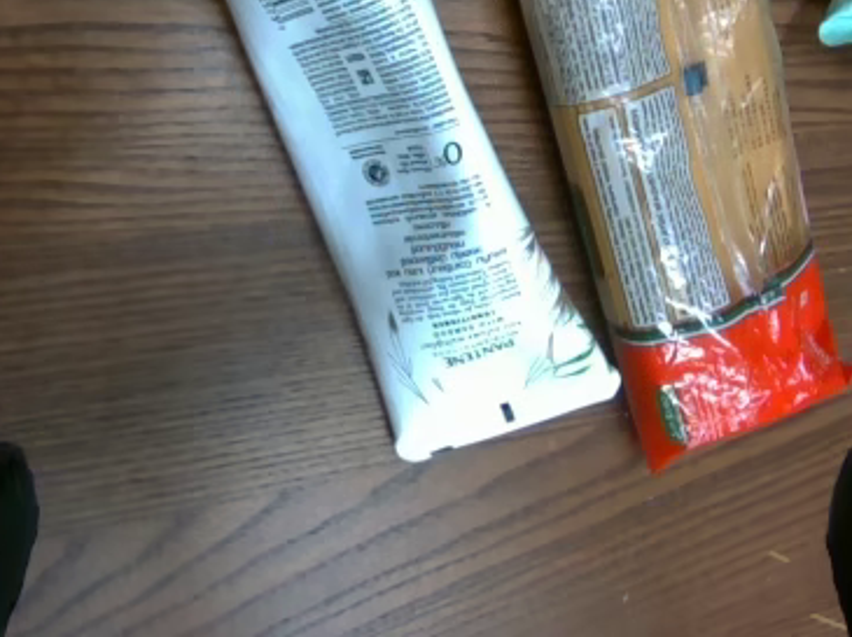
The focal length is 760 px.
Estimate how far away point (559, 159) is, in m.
0.26
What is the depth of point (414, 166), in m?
0.21
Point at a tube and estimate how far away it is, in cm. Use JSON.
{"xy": [489, 360], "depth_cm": 22.5}
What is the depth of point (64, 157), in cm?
20.9
